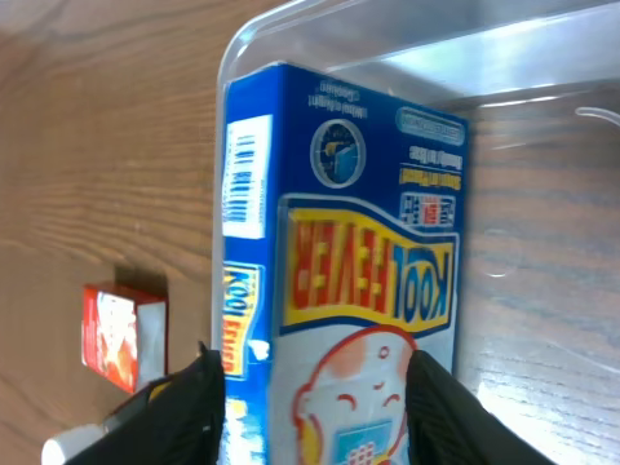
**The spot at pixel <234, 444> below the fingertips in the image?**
yes

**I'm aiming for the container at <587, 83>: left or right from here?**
right

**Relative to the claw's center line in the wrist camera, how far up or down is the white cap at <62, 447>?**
0.104 meters down

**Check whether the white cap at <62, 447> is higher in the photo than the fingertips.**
no

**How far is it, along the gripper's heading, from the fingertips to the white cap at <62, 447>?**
0.063 meters

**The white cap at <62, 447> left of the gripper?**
yes

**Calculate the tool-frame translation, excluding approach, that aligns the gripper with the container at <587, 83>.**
0.101 meters right; 0.057 meters up

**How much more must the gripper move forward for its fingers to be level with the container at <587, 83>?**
0.094 meters

